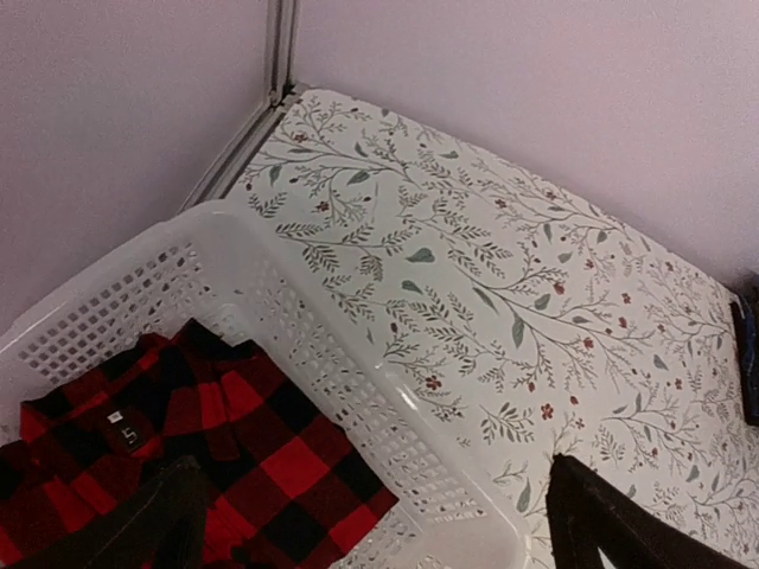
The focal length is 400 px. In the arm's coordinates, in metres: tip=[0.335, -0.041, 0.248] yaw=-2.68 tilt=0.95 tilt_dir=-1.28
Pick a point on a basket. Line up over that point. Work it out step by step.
Basket: at (211, 266)
Spot straight below the gripper: (314, 476)
Offset right in the image ≈ -0.095 m
Offset up in the image ≈ 0.157 m
Image right, in the arm's axes = (cos(yaw), sin(yaw)) = (cos(-2.68), sin(-2.68)) = (-0.895, -0.445)
Image up, in the arm's axes = (-sin(yaw), cos(yaw)) = (0.445, -0.895)
Move = offset right · image right + offset up · image up = -0.095 · (-0.895, -0.445) + 0.157 · (0.445, -0.895) = (0.155, -0.098) m
New position = tip + move = (0.335, -0.041) + (0.155, -0.098) = (0.490, -0.139) m
Length of the move = √(0.155² + (-0.098)²) = 0.183 m
Lined up before moving (within 0.02 m)? 0.183 ≥ 0.02, so no
